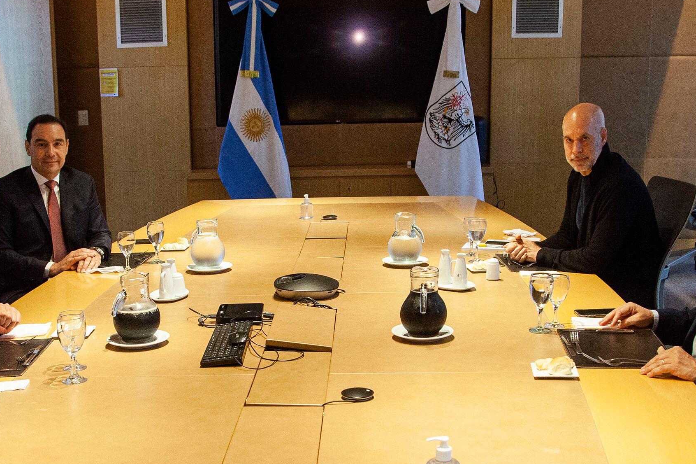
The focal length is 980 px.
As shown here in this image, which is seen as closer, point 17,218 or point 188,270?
point 188,270

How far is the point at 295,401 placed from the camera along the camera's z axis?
6.88 feet

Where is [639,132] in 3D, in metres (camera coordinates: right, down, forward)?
(2.31, -0.78, 8.04)

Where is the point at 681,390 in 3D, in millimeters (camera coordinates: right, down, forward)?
(738, 353, 2214)

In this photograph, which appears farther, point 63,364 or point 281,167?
point 281,167

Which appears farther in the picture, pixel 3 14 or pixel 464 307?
pixel 3 14

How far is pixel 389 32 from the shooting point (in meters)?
7.88

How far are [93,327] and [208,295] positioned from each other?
1.54 feet

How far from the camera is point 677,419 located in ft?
6.62

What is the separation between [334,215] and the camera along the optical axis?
4992 millimetres

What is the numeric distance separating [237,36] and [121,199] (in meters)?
1.58

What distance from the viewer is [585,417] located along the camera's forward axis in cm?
200

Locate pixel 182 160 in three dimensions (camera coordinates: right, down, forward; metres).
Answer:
(-1.31, -0.56, 7.66)

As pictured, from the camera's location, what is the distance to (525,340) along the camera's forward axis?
2.58 meters

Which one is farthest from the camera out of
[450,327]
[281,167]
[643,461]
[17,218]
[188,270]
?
[281,167]

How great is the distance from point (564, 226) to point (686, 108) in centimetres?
424

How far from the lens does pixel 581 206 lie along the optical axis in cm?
409

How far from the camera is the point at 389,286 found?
3292mm

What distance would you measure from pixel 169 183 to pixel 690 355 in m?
5.80

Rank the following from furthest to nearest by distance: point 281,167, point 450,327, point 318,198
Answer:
point 281,167 → point 318,198 → point 450,327

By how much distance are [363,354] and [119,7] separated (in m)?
5.74

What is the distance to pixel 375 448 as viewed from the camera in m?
1.83

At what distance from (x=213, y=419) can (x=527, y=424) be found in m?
0.63
